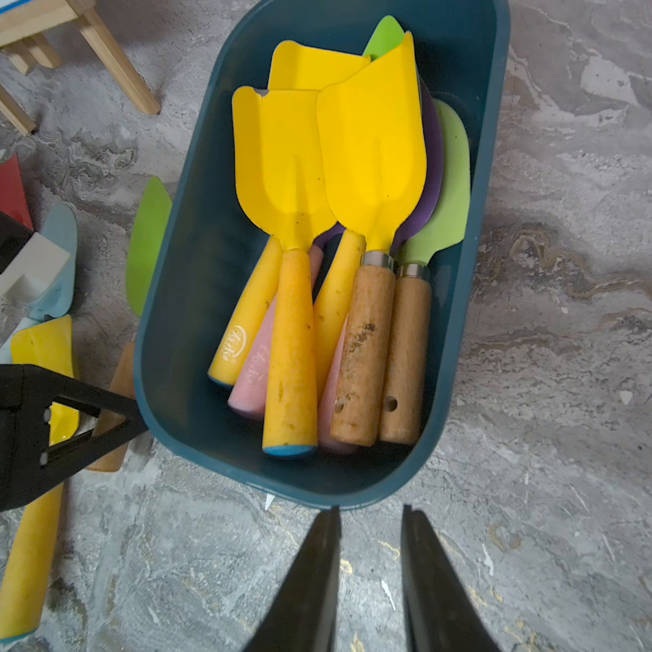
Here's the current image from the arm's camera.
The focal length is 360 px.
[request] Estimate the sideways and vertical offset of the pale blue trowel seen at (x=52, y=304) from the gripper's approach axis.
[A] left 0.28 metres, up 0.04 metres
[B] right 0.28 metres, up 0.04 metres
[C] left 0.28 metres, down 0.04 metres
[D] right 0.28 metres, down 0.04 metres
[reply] [C] left 0.28 metres, down 0.04 metres
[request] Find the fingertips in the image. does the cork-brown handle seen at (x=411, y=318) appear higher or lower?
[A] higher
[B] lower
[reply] [A] higher
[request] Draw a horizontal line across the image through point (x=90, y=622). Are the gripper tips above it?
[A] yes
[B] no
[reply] [A] yes
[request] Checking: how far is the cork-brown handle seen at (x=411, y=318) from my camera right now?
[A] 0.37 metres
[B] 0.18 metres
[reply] [B] 0.18 metres
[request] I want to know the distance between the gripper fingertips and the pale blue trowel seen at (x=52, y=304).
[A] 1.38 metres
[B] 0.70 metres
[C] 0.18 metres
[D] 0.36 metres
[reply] [D] 0.36 metres
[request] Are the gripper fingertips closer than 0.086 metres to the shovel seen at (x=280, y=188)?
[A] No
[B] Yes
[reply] [A] No
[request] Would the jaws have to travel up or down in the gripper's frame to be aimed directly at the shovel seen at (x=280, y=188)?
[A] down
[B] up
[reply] [B] up
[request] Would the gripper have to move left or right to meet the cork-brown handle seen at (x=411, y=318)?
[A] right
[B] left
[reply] [A] right
